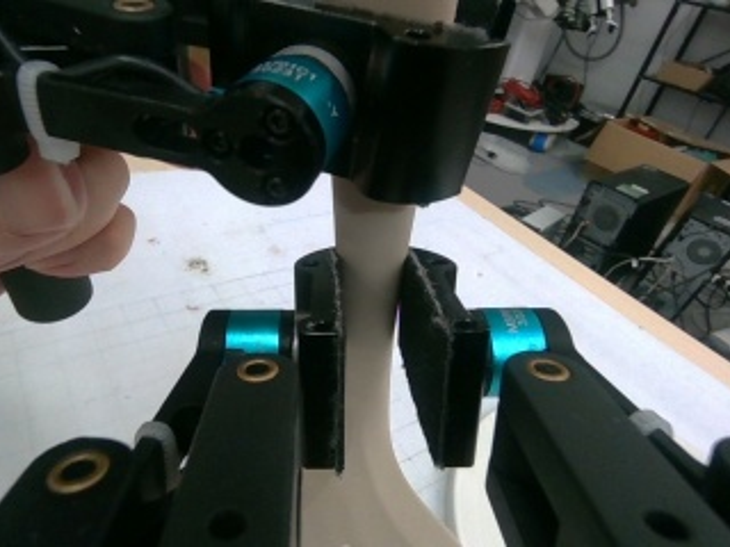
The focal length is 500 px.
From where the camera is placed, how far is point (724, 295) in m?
1.934

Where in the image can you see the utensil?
(366, 283)

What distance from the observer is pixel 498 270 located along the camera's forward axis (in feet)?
1.647

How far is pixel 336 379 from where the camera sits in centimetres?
7.7

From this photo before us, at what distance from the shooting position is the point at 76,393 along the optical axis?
0.285 meters

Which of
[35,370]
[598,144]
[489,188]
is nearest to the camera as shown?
[35,370]

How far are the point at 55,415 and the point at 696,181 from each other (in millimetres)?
2560

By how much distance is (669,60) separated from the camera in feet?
9.823

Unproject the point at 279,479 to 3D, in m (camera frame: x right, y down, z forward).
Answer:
(-0.009, 0.020, 0.048)

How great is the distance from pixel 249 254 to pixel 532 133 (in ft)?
9.513

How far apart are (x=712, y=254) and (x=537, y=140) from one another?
1578 mm

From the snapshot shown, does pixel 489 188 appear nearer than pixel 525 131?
Yes

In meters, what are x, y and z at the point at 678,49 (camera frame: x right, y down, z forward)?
(1.823, -1.317, 3.064)

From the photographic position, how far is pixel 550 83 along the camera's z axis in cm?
327.2

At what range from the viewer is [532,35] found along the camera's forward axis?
116.81 inches

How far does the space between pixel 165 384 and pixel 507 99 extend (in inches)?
120.22

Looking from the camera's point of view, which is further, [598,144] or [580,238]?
[598,144]

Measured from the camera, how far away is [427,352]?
0.086 m
